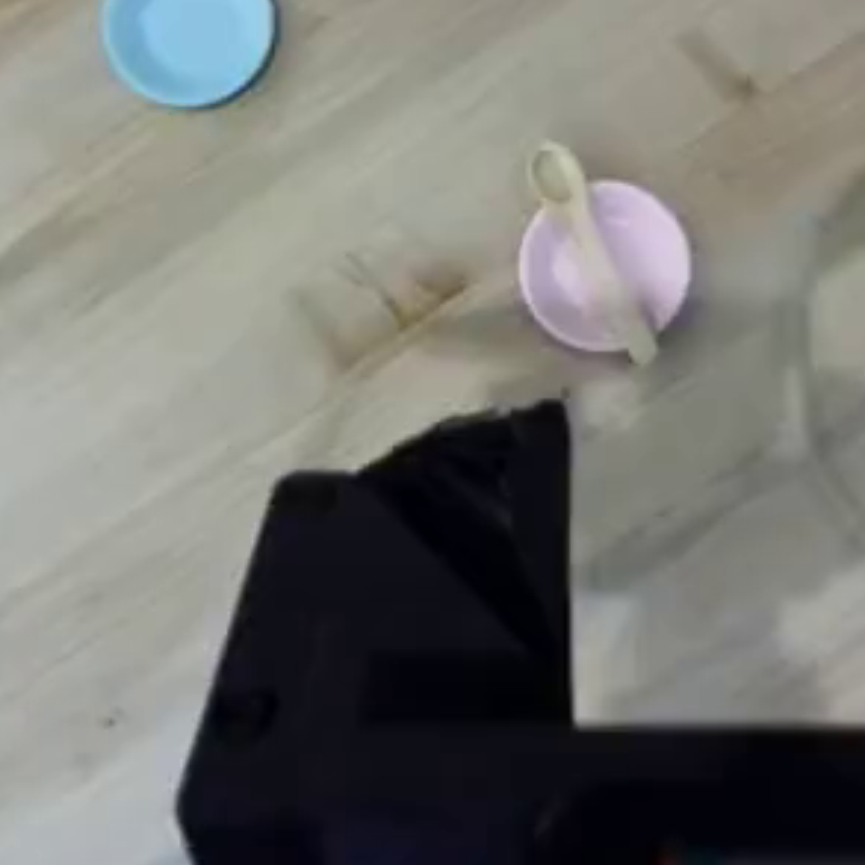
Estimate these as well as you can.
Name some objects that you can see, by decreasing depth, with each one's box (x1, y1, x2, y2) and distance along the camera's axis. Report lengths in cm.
1. wooden spoon: [528, 142, 658, 366]; 50.4 cm
2. pink bowl: [520, 180, 691, 351]; 49.9 cm

